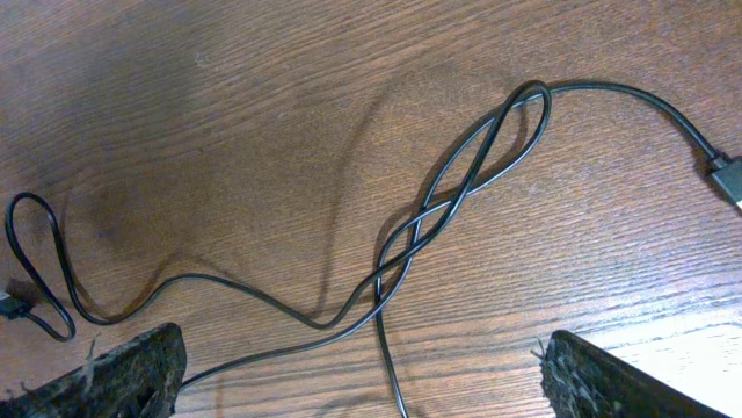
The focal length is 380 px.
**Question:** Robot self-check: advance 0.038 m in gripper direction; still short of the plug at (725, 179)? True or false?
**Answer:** True.

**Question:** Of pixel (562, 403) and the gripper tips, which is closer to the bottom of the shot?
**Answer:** Pixel (562, 403) is closer to the bottom edge than the gripper tips.

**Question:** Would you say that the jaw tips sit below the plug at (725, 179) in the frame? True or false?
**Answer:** True.

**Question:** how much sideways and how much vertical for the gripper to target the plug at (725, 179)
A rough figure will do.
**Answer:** Along its own axes, the gripper should go toward the plug at (725, 179) by 0.16 m right and 0.01 m up.

